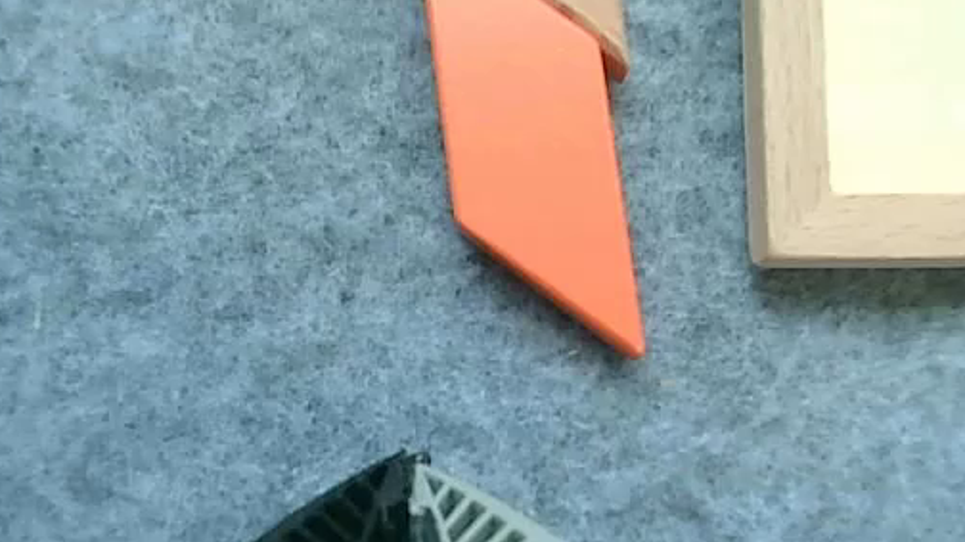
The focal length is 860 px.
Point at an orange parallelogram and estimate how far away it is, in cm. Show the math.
Pixel: (531, 158)
Edge pixels: (446, 149), (609, 124)
Size in the image = sqrt((609 - 446)^2 + (149 - 124)^2) = 165 px
Real size: about 2.4 cm
Depth = focal length * real size / size in the image = 860 * 2.4 / 165 = 12.5 cm
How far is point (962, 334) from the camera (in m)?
0.135
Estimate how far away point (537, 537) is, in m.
0.106
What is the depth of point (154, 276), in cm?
13.6
